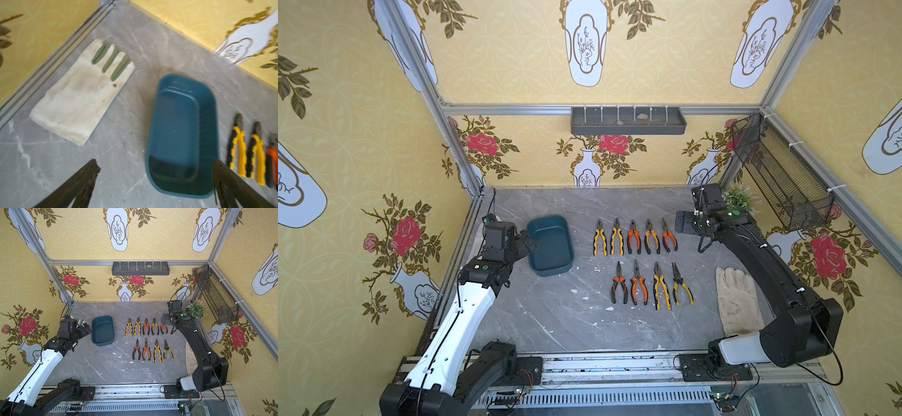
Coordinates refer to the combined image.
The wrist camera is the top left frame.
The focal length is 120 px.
Question: Is the dark teal storage box @ (181, 129) leftward or rightward of the gripper?
Answer: right

Question: If we only count the gripper's forward direction, how far is the dark teal storage box @ (181, 129) from the fingertips? Answer in cm. Leave out the unit.
Answer: 19

